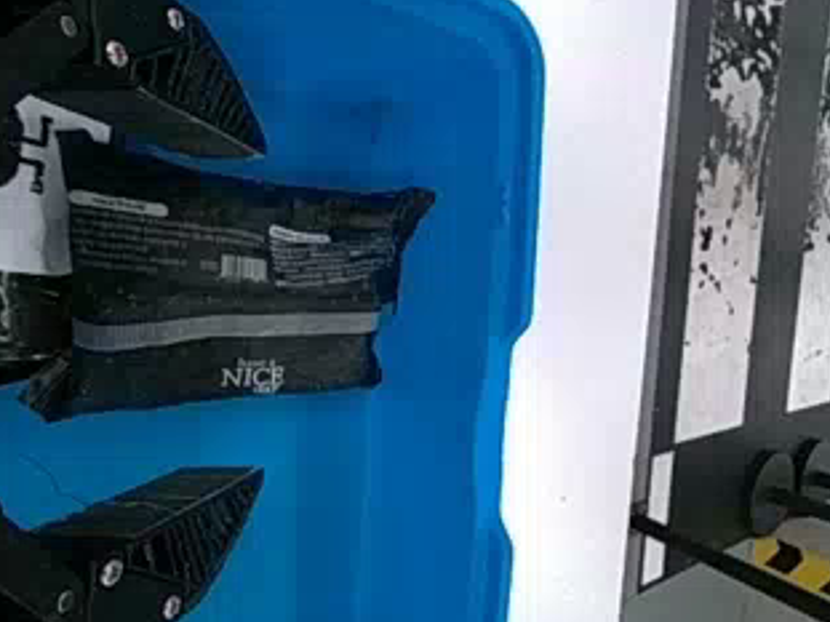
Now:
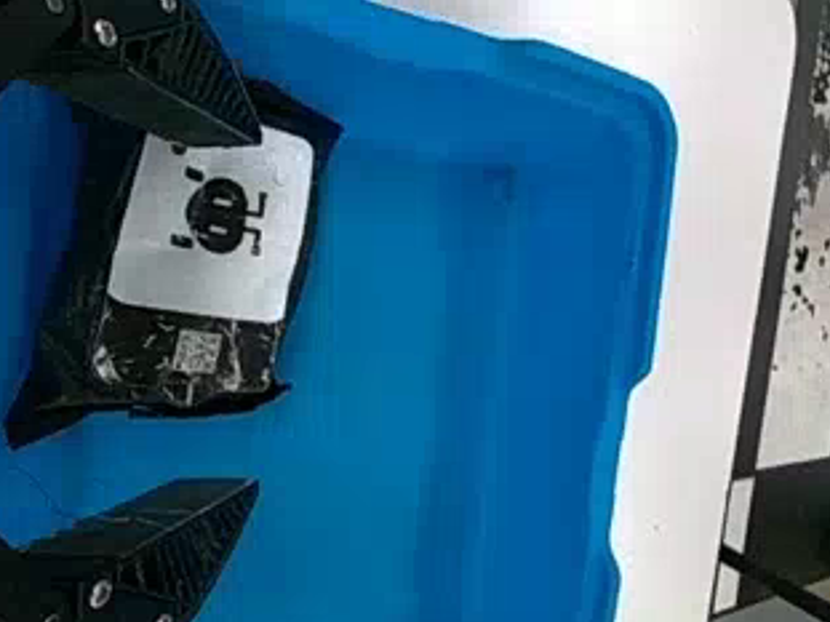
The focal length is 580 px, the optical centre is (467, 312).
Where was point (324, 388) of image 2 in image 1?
hidden
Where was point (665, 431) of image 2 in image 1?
[566, 396]
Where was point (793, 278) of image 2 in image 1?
[700, 257]
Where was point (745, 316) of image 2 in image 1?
[642, 274]
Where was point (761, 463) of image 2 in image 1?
[679, 436]
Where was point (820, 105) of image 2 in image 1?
[716, 90]
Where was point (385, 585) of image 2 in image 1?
[258, 585]
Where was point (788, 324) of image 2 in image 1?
[697, 301]
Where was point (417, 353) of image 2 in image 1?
hidden
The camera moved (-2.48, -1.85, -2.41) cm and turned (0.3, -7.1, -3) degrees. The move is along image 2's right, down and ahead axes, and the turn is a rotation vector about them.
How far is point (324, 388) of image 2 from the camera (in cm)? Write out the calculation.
Match in image 1: hidden, so can't triangulate
Depth ≈ 25.1 cm
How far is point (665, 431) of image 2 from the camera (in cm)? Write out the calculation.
Match in image 1: (566, 396)
Lens distortion: small
Without the rotation = (566, 396) rotated by (-0.3, 7.1, 3) degrees = (637, 409)
Shift in x = 637 − 665 = -28 px
Pixels from centre = 637 − 467 = 170 px
Depth = (focal length × move right − pixels from centre × move ahead) / shift = (580 × (-2.48) − 170 × (-2.41)) / (-28) = (-1438.4 − (-409.7)) / (-28) = -1028.7 / (-28) = 36.7 cm
